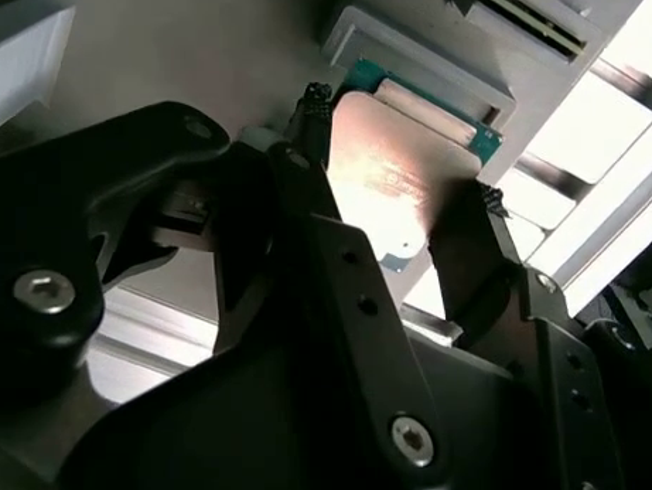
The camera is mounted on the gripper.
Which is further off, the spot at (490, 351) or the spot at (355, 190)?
The spot at (355, 190)
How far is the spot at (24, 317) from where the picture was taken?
0.063 metres
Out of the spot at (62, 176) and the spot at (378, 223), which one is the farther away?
The spot at (378, 223)
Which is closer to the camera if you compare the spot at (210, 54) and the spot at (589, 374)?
The spot at (589, 374)
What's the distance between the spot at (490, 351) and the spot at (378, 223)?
0.056 metres
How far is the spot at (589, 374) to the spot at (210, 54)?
0.132 metres
